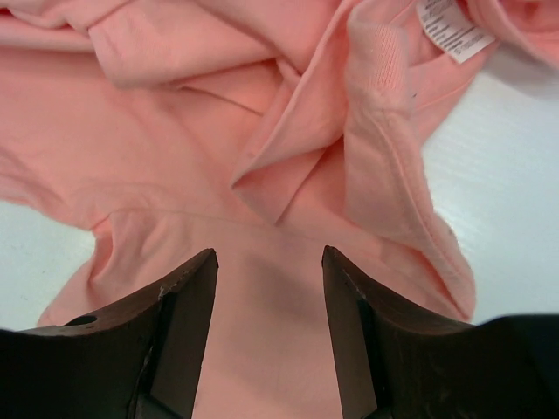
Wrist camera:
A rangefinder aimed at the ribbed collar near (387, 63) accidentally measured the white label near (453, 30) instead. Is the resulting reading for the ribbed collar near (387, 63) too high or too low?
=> Too high
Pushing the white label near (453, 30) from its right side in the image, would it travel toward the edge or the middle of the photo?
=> The middle
